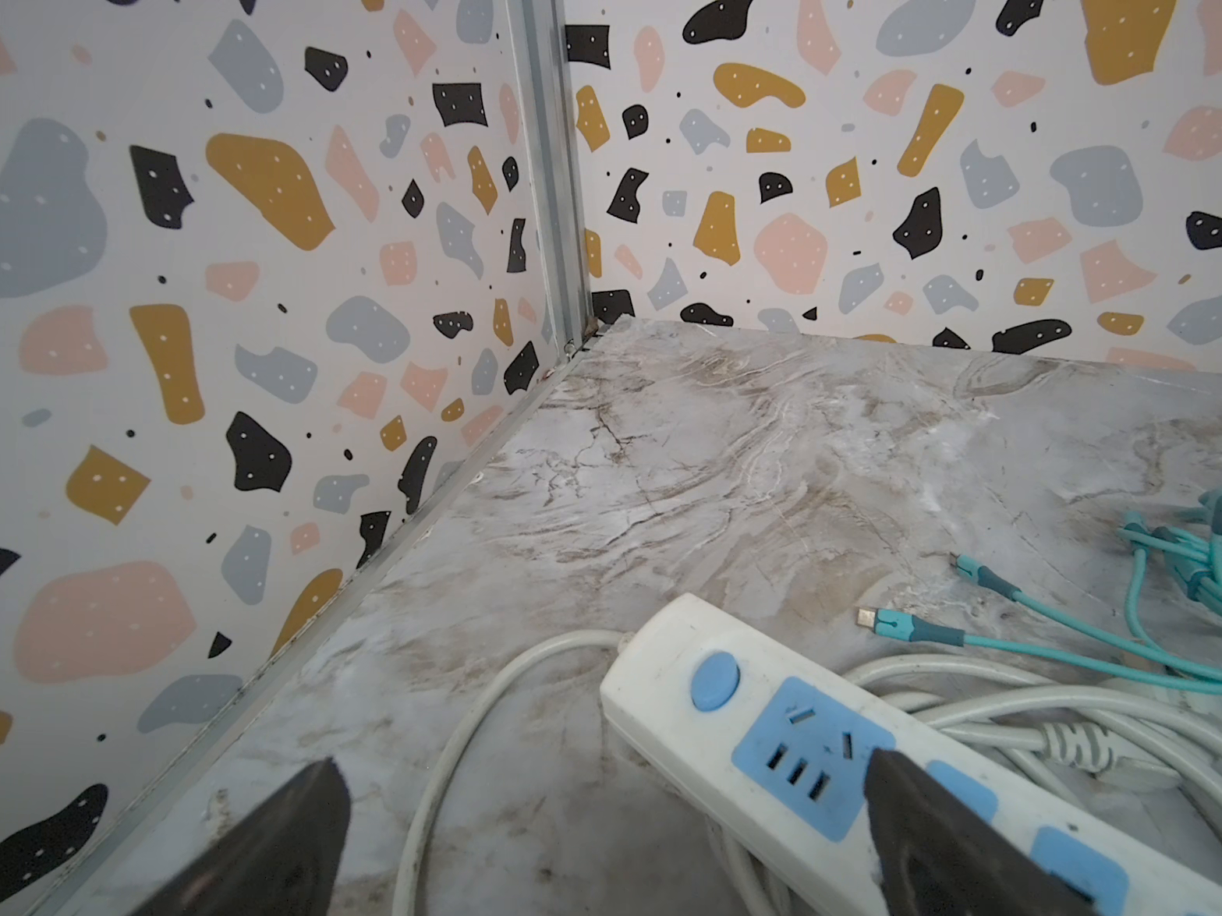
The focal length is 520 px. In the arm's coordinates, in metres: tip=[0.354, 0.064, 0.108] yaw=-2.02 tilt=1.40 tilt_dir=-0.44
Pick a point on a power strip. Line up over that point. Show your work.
Power strip: at (759, 732)
Where the gripper would land: below the image
Error right in the image ≈ 0.041 m
Error up in the image ≈ 0.037 m
Image right, in the arm's axes = (cos(yaw), sin(yaw)) = (cos(-2.02), sin(-2.02)) = (-0.434, -0.901)
Image up, in the arm's axes = (-sin(yaw), cos(yaw)) = (0.901, -0.434)
Move = error right · image right + error up · image up = 0.041 · (-0.434, -0.901) + 0.037 · (0.901, -0.434) = (0.016, -0.053) m
Target = tip + move = (0.354, 0.064) + (0.016, -0.053) = (0.370, 0.011) m
Length of the move = √(0.016² + (-0.053)²) = 0.055 m
Lined up before moving (within 0.02 m)? 0.055 ≥ 0.02, so no
